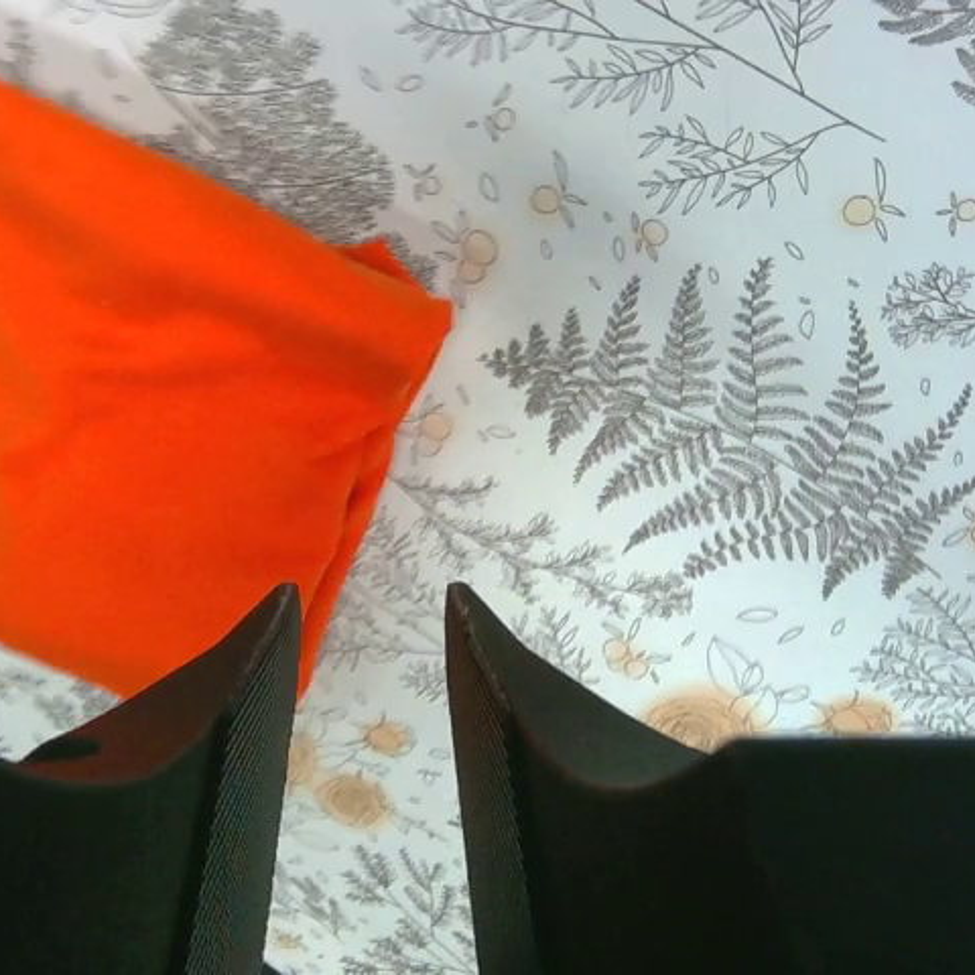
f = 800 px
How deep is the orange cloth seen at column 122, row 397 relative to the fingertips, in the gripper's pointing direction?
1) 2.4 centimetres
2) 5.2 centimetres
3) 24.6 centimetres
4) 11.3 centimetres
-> 4)
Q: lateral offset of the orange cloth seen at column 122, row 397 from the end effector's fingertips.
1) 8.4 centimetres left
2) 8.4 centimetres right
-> 1)
